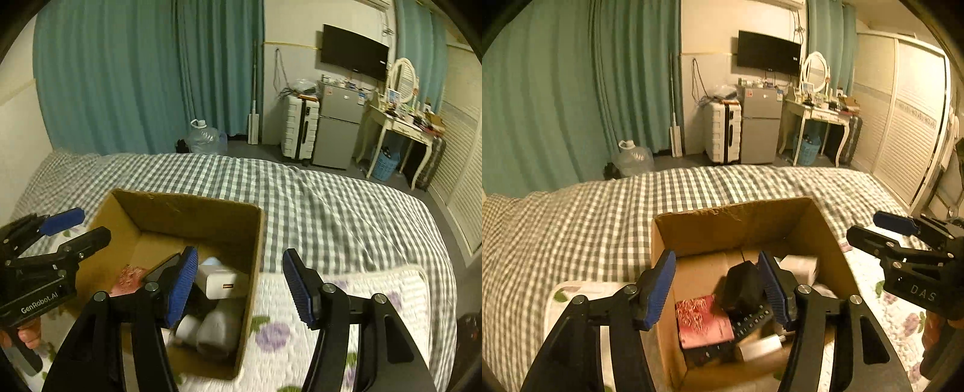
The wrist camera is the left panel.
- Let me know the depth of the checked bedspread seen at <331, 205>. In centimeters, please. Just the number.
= 33.3
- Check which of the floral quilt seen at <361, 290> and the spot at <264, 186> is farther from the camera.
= spot at <264, 186>
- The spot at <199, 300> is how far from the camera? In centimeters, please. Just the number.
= 21.9
